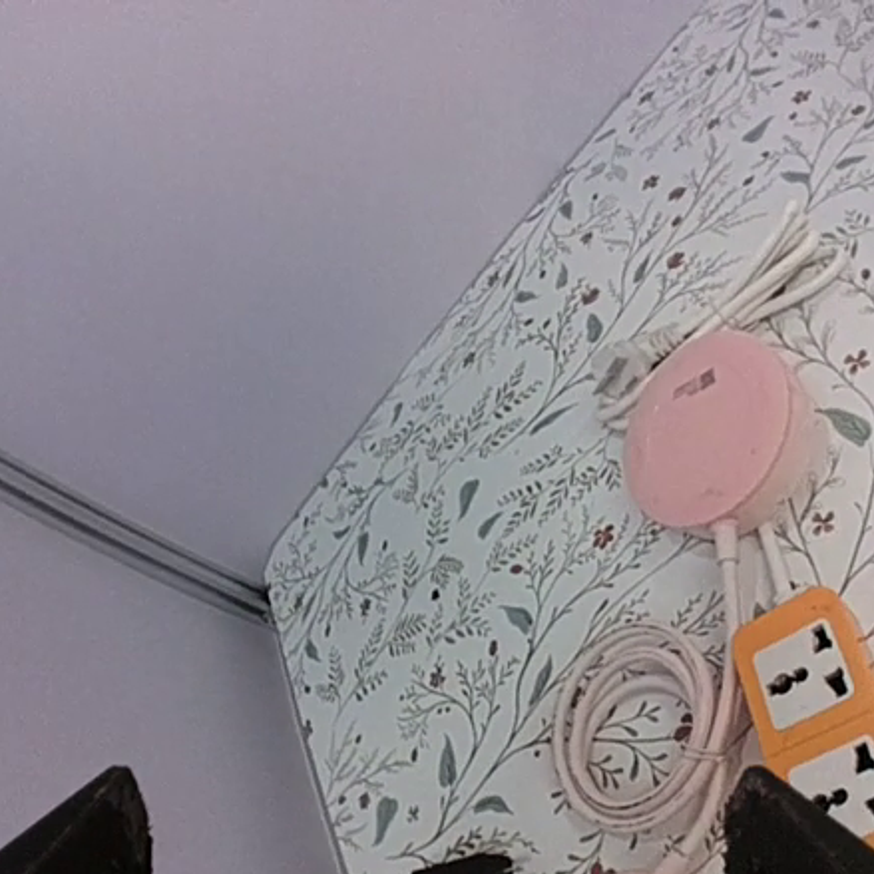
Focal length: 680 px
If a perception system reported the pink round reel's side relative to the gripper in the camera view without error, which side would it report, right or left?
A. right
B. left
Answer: A. right
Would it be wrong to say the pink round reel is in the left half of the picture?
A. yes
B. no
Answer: A. yes
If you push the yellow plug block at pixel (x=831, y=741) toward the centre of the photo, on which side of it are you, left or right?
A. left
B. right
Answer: B. right
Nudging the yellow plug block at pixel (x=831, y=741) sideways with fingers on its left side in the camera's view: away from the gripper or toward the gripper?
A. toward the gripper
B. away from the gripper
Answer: B. away from the gripper
